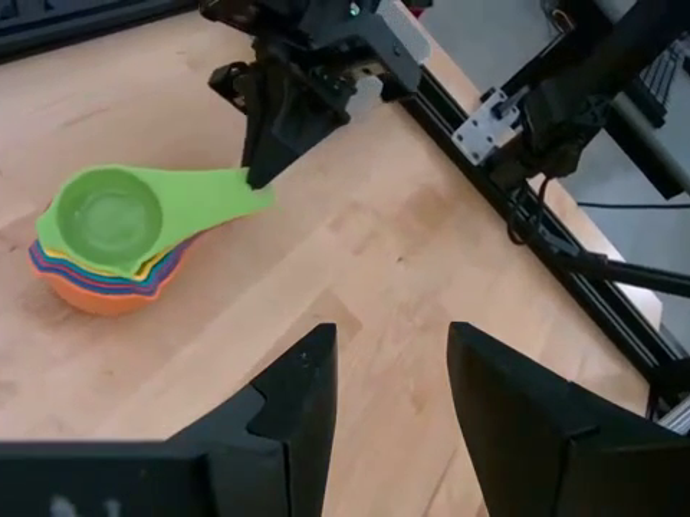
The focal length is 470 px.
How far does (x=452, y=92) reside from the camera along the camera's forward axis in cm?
65.4

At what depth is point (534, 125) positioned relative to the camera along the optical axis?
1.755 ft

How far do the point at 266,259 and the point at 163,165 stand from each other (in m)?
0.115

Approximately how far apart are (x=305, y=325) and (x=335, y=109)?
179 mm

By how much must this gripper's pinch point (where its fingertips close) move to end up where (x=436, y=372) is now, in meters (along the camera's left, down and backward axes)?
(-0.076, 0.090, -0.336)

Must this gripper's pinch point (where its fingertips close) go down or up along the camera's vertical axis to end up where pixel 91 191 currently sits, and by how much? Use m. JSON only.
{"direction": "up", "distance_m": 0.059}

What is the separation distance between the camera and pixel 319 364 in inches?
3.11

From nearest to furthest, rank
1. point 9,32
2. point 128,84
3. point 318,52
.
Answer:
point 318,52
point 9,32
point 128,84

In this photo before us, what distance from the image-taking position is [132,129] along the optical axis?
15.27 inches

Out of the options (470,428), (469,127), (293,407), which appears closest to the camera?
(293,407)

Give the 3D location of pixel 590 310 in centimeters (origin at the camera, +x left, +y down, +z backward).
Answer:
(-32.8, 7.0, -61.5)

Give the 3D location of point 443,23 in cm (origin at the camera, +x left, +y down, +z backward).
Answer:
(-52.1, -124.3, -245.3)

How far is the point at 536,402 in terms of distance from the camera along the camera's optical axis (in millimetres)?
65

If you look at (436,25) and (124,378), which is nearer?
(124,378)

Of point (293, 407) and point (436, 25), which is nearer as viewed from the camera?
point (293, 407)

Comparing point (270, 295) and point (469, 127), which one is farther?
point (469, 127)

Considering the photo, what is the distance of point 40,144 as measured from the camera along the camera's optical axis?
0.344m

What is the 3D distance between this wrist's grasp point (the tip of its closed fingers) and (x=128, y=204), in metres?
0.230

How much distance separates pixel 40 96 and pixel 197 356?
0.769ft

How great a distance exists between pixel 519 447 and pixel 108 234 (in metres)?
0.268

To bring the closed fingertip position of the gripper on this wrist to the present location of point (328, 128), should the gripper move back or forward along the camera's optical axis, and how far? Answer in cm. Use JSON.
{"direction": "forward", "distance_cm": 21.1}

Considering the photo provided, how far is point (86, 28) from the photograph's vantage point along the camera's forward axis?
39.3 cm

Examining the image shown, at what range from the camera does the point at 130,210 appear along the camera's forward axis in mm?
282

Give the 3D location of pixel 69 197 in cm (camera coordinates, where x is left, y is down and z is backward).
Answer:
(15.6, -3.5, -26.4)

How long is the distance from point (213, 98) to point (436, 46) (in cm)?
38.8

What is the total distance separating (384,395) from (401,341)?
2.26 inches

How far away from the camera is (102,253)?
270 millimetres
